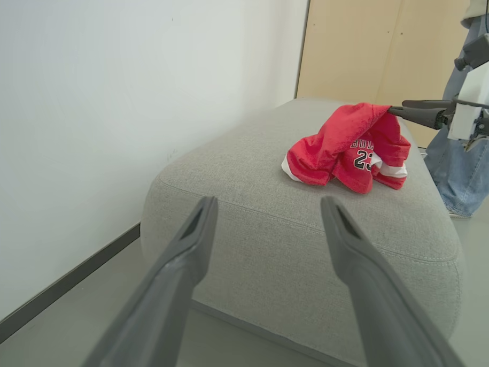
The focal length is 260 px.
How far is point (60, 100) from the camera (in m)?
0.513
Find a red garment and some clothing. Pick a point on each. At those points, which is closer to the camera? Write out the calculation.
Red garment: pixel (356, 149), depth ~ 37.8 cm
Clothing: pixel (465, 172), depth ~ 93.1 cm
Comparison: 37.8 < 93.1
Closer: red garment
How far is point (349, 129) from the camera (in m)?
0.371
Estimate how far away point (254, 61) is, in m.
1.239
